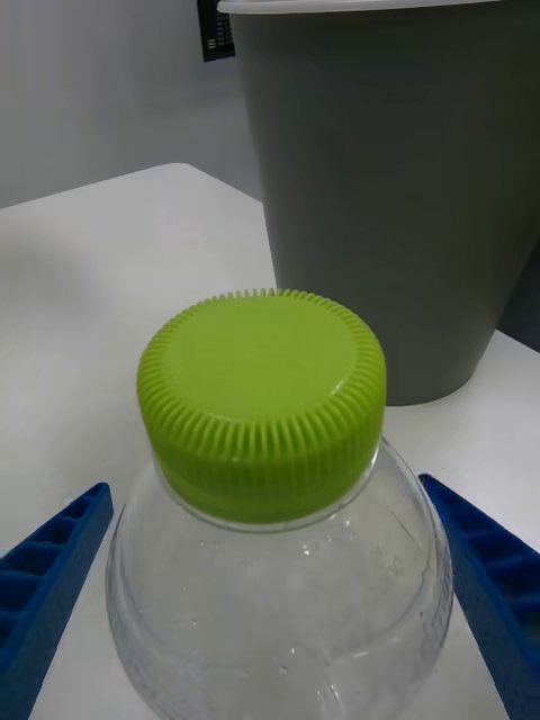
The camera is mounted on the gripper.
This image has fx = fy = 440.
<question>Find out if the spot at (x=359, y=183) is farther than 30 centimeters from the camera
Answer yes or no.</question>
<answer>no</answer>
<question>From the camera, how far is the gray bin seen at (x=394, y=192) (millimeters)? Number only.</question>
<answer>204</answer>
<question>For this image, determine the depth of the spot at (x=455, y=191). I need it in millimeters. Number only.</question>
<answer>199</answer>
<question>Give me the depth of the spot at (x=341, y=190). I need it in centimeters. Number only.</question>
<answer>21.5</answer>
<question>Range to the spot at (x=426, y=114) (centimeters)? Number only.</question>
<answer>17.6</answer>
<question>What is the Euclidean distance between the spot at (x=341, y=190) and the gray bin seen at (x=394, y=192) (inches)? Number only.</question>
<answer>1.0</answer>
